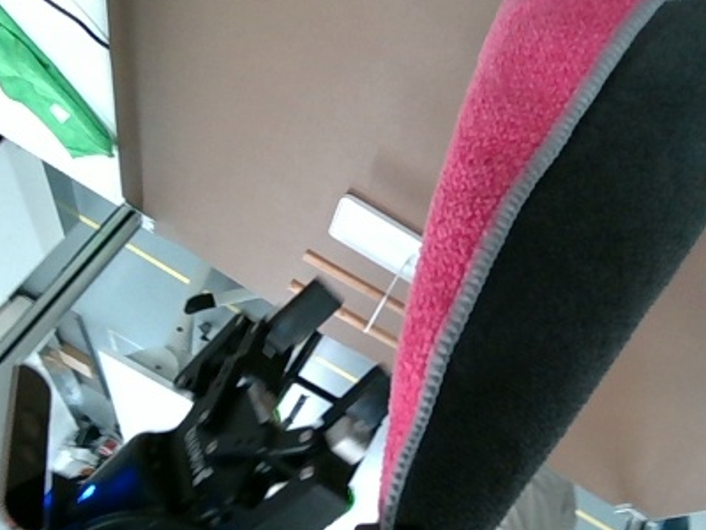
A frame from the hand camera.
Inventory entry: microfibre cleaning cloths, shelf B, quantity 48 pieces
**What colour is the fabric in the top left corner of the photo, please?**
Bright green

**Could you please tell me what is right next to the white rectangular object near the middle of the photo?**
Wooden rods are next to the white rectangular object.

**Give the 3D distance separating the point at (x=705, y=234) and the point at (x=373, y=7). Reply in plain English.**
Straight-line distance, the point at (x=705, y=234) to the point at (x=373, y=7): 41.1 centimetres.

**camera distance: the towel located at (x=576, y=244) less than the rack located at (x=362, y=251)? Return a boolean.**
True

**Could you work out the distance between the rack located at (x=362, y=251) and the towel located at (x=576, y=244)? Use a full sentence.**
The actual distance between the rack located at (x=362, y=251) and the towel located at (x=576, y=244) is close to 82.8 centimetres.

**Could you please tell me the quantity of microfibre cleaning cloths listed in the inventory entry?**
48 pieces

**Length of the straight line joining the point at (x=41, y=310) and the point at (x=45, y=156)? Use a full sentence.**
The point at (x=41, y=310) and the point at (x=45, y=156) are 31.1 centimetres apart.

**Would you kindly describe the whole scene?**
A large two-toned cloth hangs close to the camera, in front of a brown surface with a white rectangular object and wooden rods. A black robotic arm reaches in from the lower left. A green cloth lies in the upper left corner, and a floor with yellow lines is visible in the background.

